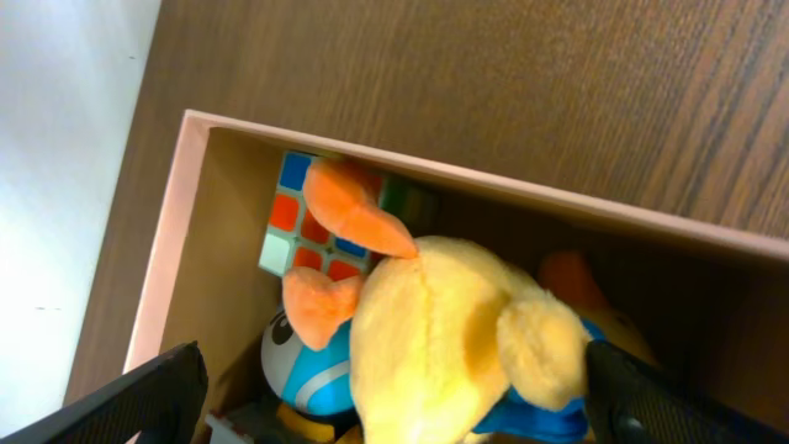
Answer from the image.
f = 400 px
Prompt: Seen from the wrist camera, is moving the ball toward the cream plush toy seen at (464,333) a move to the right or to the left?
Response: Right

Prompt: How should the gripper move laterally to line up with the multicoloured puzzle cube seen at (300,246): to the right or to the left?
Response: Left

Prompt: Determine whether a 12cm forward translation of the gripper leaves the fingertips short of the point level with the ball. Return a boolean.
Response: False

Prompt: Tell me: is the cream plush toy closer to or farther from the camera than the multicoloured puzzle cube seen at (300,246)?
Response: Closer

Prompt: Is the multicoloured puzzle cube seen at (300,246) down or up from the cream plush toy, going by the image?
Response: Up

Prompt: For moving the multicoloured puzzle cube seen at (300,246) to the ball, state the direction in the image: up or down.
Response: Down

